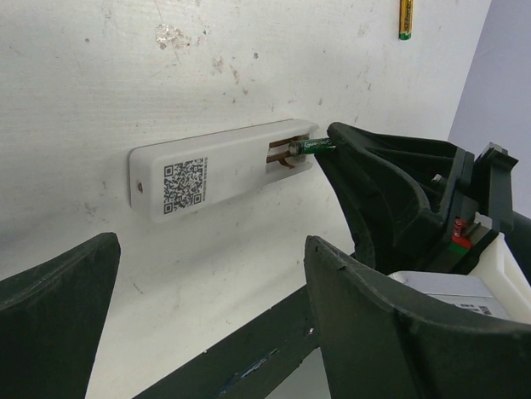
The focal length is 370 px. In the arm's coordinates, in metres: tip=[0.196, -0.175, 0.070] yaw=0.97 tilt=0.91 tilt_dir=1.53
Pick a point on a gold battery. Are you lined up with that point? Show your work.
Gold battery: at (406, 14)
Going straight down, the gripper lands at: (142, 205)
Gap right in the image ≈ 0.318 m
Gap up in the image ≈ 0.087 m
Image right, in the arm's axes = (cos(yaw), sin(yaw)) = (cos(0.97), sin(0.97)) = (0.565, 0.825)
Image up, in the arm's axes = (-sin(yaw), cos(yaw)) = (-0.825, 0.565)
Move = gap right × image right + gap up × image up = 0.318 × (0.565, 0.825) + 0.087 × (-0.825, 0.565) = (0.108, 0.312) m
New position = tip + move = (0.196, -0.175) + (0.108, 0.312) = (0.304, 0.137) m
Length of the move = √(0.108² + 0.312²) = 0.330 m
Lined up (within 0.02 m)? 0.330 ≥ 0.02, so no
